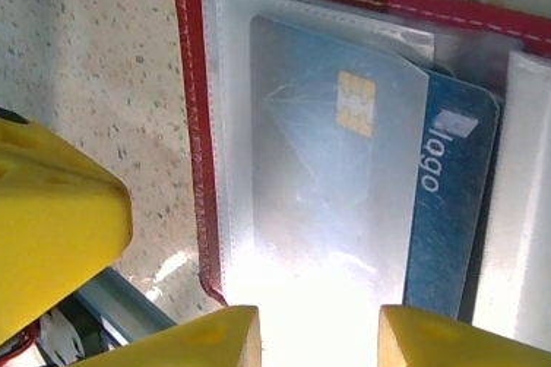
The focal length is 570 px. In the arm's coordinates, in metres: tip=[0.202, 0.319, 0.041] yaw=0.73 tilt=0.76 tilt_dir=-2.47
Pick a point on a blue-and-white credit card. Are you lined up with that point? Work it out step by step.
Blue-and-white credit card: at (455, 189)
Going straight down, the gripper lands at: (411, 261)
Offset right in the picture ≈ 0.007 m
Offset up in the picture ≈ 0.019 m
Picture right, in the arm's axes = (cos(yaw), sin(yaw)) = (cos(0.73), sin(0.73)) = (0.745, 0.667)
Picture up, in the arm's axes = (-sin(yaw), cos(yaw)) = (-0.667, 0.745)
Move = offset right · picture right + offset up · picture up = 0.007 · (0.745, 0.667) + 0.019 · (-0.667, 0.745) = (-0.007, 0.019) m
Goal = tip + move = (0.202, 0.319) + (-0.007, 0.019) = (0.195, 0.338) m
Distance to move = √((-0.007)² + 0.019²) = 0.02025 m
Lined up (within 0.02 m)? 0.02025 ≥ 0.02, so no
